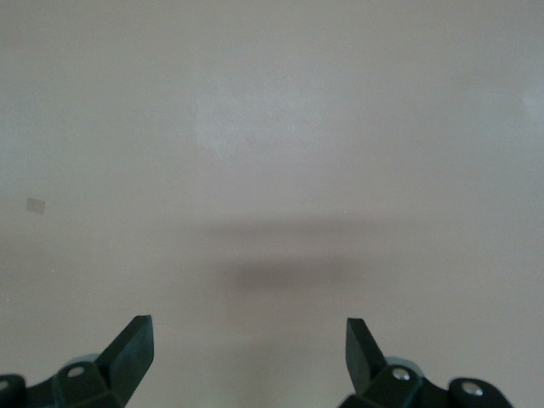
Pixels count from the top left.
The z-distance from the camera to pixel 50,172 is 0.56 metres.
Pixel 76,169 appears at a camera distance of 0.56 metres.
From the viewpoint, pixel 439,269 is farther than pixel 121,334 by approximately 0.45 metres.
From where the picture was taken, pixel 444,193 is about 0.57 metres away.
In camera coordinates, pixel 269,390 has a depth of 0.60 metres.
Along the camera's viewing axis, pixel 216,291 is 0.58 metres out.
